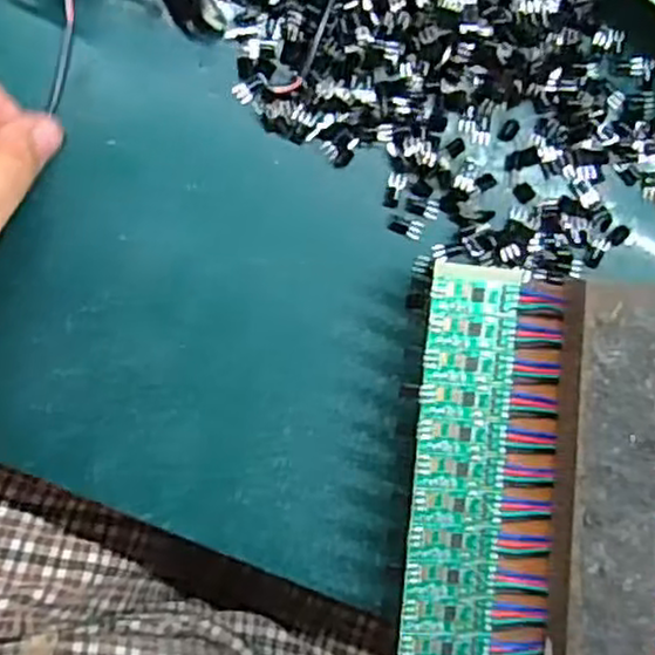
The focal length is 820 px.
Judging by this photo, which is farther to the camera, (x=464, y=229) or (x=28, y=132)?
(x=464, y=229)

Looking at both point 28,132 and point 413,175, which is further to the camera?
point 413,175

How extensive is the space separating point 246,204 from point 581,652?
0.187m

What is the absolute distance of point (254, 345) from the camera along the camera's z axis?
297 mm

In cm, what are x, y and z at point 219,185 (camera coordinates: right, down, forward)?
(-3.8, -5.2, 29.2)

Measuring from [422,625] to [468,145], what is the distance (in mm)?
169

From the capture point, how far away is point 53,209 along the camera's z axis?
283 millimetres

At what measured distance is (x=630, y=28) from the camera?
0.305 metres

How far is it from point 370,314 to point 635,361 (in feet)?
0.302

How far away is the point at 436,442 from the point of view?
11.31 inches

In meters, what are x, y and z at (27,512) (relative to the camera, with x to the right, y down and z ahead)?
(-0.134, 0.080, 0.383)

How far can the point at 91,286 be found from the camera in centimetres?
28.6

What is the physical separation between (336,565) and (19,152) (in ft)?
0.581

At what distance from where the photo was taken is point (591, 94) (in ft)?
0.989

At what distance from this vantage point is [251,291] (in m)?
0.296

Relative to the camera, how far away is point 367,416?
30.1cm

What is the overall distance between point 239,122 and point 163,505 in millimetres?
137

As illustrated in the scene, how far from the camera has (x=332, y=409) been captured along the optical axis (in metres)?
0.300

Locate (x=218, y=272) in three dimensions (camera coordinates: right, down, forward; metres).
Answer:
(-0.039, -0.021, 0.294)

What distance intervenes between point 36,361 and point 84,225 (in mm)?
49
